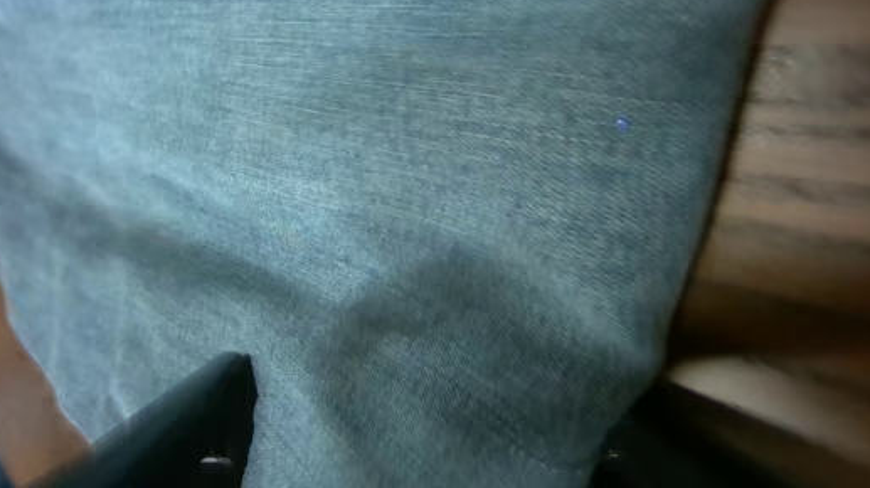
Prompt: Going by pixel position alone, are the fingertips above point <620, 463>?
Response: Yes.

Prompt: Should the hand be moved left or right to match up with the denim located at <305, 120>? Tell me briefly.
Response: Hmm, left.

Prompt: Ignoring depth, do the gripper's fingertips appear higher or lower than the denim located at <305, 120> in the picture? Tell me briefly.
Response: The gripper's fingertips are lower in the picture.

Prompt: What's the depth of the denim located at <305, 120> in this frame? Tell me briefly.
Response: 0.119 metres.

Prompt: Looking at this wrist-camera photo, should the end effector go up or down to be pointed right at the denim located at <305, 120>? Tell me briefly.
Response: Up from the camera's view.

